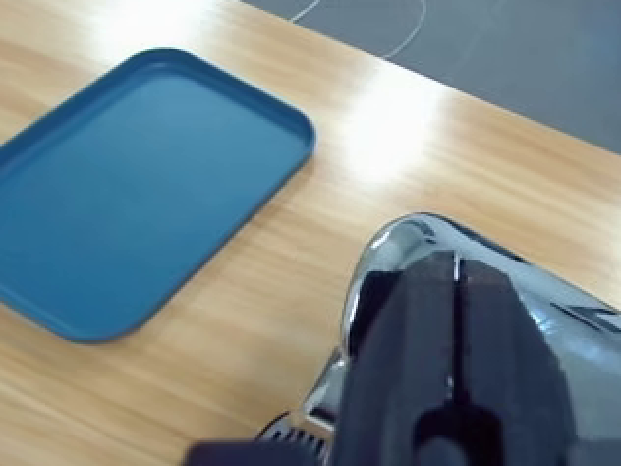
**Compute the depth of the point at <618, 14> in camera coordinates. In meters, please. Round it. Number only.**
1.90

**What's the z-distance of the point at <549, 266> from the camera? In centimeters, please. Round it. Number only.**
41

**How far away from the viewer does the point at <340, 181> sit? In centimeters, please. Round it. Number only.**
46

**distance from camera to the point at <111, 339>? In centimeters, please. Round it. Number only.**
38

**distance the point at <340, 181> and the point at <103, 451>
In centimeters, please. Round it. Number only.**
24

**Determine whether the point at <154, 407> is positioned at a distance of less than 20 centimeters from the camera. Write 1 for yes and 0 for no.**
0

